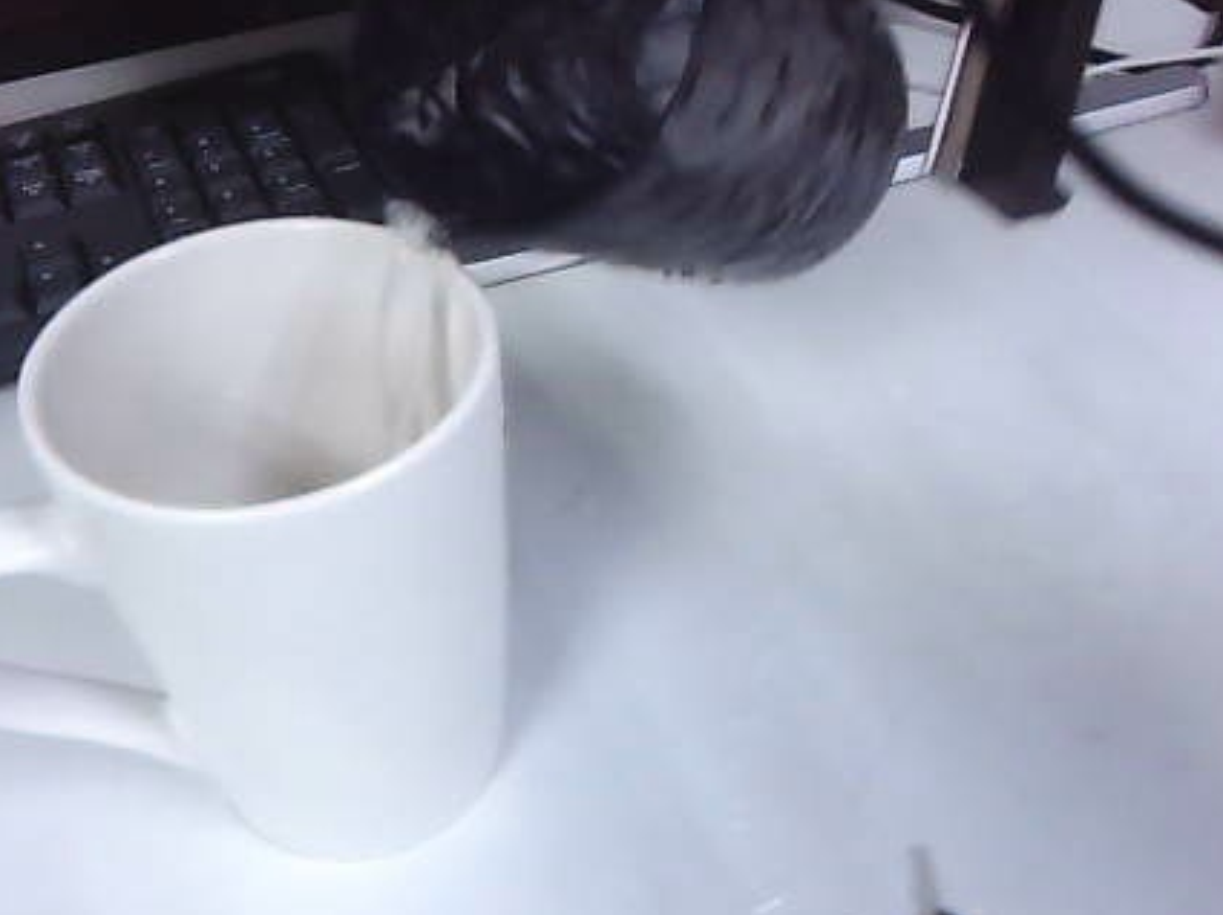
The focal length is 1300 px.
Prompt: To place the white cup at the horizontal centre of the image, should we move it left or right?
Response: right

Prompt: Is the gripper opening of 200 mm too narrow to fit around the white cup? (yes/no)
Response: No.

